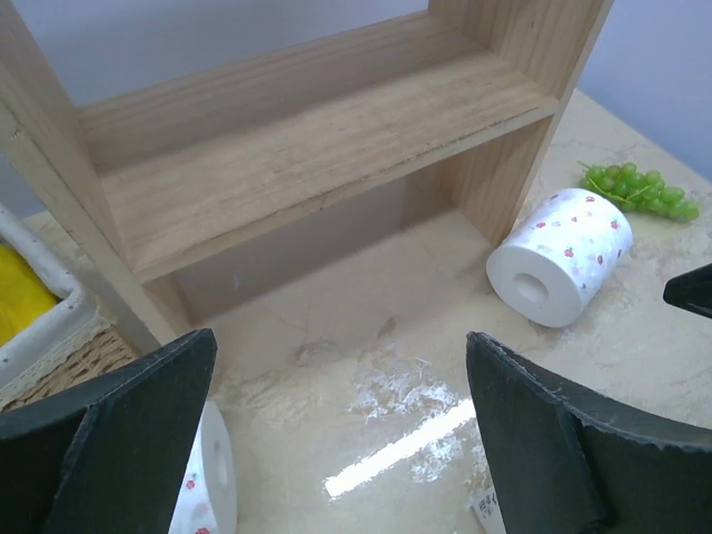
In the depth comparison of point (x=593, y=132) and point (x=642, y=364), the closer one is point (x=642, y=364).
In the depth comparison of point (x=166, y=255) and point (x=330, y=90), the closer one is point (x=166, y=255).
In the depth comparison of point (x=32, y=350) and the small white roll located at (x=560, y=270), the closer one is point (x=32, y=350).
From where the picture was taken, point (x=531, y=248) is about 43 cm away.
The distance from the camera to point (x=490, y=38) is 42 cm.
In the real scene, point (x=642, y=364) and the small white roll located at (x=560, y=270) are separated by 16 cm, point to point.
